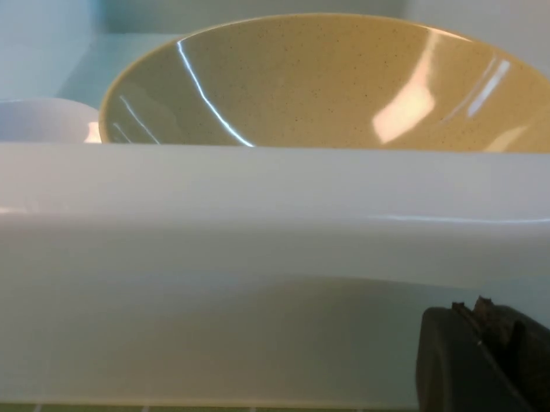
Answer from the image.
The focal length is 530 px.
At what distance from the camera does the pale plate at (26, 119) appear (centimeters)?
~31.8cm.
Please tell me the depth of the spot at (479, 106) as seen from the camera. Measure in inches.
~12.7in.
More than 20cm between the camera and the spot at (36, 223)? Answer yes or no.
No.
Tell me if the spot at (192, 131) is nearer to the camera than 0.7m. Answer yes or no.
Yes.
